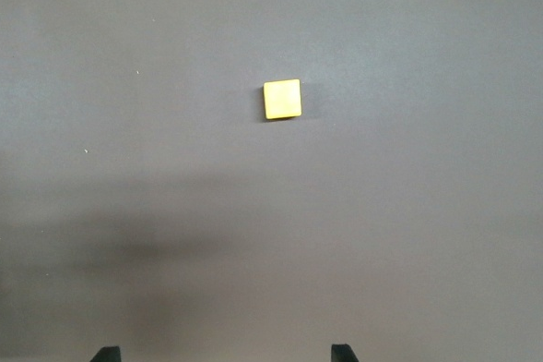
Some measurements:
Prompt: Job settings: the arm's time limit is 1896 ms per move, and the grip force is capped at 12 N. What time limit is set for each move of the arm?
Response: The time limit is 1896 ms per move.

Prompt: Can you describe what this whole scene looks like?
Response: A small yellow block sits on a plain grey-brown surface with a few tiny light specks on it. Two dark tips, probably the gripper's fingers, poke in at the bottom edge, and a soft shadow falls across the left side.

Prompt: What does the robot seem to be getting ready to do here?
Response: It looks like it may be getting ready to pick something up from the surface.

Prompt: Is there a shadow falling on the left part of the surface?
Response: Yes, a soft dark shadow falls across the left side.

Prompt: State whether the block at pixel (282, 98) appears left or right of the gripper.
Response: right

